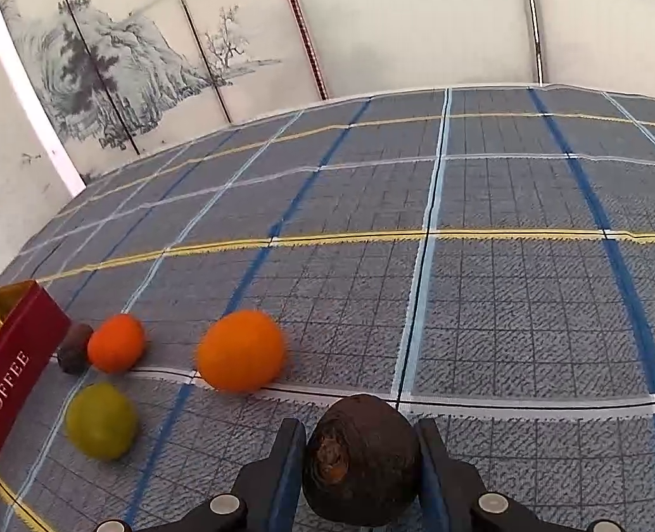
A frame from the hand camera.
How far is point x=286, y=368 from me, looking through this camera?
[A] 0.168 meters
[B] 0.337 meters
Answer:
[A] 0.168 meters
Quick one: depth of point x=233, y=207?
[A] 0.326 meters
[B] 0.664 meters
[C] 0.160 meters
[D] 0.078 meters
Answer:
[A] 0.326 meters
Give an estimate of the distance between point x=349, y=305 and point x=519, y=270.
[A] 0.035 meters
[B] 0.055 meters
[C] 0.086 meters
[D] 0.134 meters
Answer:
[C] 0.086 meters
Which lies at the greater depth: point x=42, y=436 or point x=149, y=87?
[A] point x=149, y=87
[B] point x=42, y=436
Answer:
[A] point x=149, y=87
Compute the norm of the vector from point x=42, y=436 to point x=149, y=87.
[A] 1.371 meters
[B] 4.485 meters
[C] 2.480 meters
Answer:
[A] 1.371 meters
